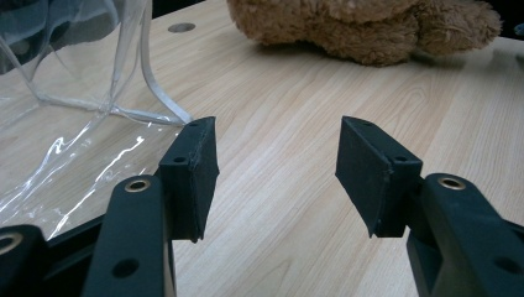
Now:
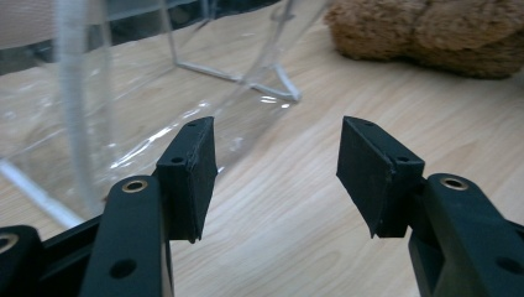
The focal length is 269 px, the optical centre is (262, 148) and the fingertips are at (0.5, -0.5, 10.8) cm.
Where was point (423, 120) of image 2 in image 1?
[328, 124]
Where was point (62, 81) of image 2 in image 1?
out of view
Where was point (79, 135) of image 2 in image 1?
out of view
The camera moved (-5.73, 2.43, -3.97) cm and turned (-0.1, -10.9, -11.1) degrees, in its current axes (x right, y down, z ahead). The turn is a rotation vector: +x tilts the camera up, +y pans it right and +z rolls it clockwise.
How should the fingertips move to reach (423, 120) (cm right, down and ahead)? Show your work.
In image 1: (328, 124)
Lens distortion: small
Corrected for the turn = (328, 124) rotated by (0.1, 10.9, 11.1) degrees = (389, 141)
Shift in x = 389 - 423 = -34 px
Pixels from centre = 389 - 262 = 127 px
Depth = (focal length * move right - pixels from centre * move ahead) / shift = (269 * (-5.73) - 127 * (-3.97)) / (-34) = (-1541.37 - (-504.19)) / (-34) = -1037.18 / (-34) = 30.5 cm
Right of the camera ≈ 18.4 cm
Down from the camera ≈ -3.2 cm
From the fingertips = (right, down, depth) - fingertips = (18.4, -3.2, 30.5) - (0.5, -0.5, 10.8) = (17.9, -2.7, 19.7) cm
Would closing now pinch that exact spot? no
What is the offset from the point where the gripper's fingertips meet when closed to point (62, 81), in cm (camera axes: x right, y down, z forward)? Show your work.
In image 1: out of view, so can't triangulate
Depth ≈ 12.0 cm
Right of the camera = (x - centre x) * depth / focal length = (62 - 262) * 12.0 / 269 = -8.9 cm
Down from the camera = (y - centre y) * depth / focal length = (81 - 148) * 12.0 / 269 = -3.0 cm
From the fingertips = (right, down, depth) - fingertips = (-8.9, -3.0, 12.0) - (0.5, -0.5, 10.8) = (-9.4, -2.5, 1.2) cm
Would closing now pinch that exact spot? no
